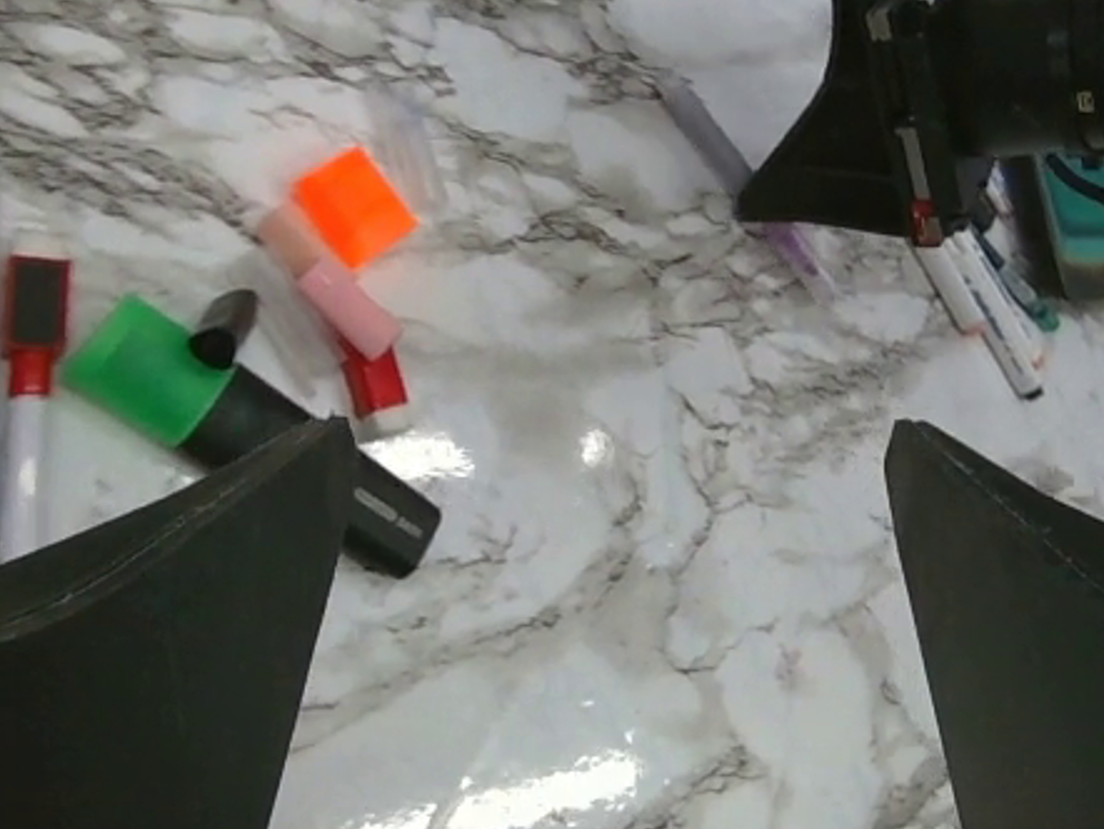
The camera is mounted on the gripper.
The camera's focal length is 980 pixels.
which is nearer, the orange-capped highlighter at (345,196) or the pen at (41,268)
pen
1 centimeter of clearance, enough for the orange-capped highlighter at (345,196)? Reply YES or NO.
NO
Estimate, in the real 3D scene, the distance from the pen at (41,268) to the orange-capped highlighter at (345,196). Measure in cm.
8
